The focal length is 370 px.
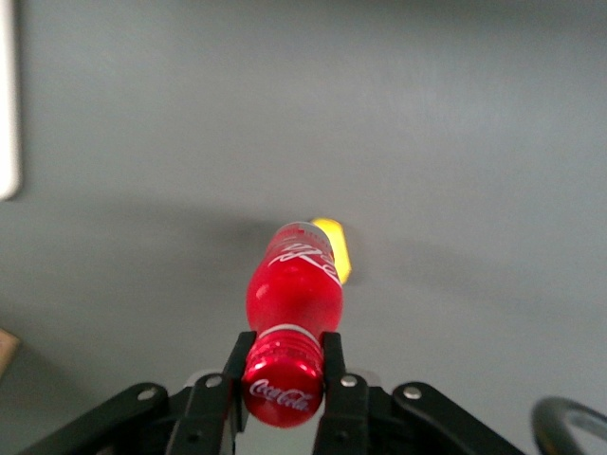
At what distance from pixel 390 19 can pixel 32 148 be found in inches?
17.30

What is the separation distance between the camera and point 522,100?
0.40 metres

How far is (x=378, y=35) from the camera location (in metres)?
0.39

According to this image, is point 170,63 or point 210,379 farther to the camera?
point 170,63

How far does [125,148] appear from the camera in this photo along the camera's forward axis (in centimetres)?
43.0

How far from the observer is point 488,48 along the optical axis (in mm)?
393

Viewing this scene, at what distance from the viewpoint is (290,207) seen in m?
0.44

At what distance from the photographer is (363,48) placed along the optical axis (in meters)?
0.40

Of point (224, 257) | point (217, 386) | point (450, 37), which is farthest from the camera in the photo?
point (224, 257)

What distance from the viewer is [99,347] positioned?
1.621 ft

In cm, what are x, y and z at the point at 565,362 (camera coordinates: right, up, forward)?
(34.1, -17.8, 47.9)

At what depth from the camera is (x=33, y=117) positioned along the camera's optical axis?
42.4 centimetres

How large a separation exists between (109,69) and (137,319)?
1.018 feet

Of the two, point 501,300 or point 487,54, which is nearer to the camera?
point 487,54

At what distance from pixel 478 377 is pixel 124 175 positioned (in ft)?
1.72

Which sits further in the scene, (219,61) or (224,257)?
(224,257)

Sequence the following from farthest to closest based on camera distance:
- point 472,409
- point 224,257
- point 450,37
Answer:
1. point 472,409
2. point 224,257
3. point 450,37

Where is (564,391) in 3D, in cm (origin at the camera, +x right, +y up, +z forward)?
(34.7, -22.1, 48.9)

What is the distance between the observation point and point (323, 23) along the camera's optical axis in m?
0.39

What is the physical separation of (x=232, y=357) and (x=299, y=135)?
1.088 ft

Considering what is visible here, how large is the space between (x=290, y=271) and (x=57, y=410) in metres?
0.56

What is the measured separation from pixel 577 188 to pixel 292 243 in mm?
396

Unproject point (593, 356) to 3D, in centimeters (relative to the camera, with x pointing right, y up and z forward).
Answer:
(37.5, -16.9, 47.5)
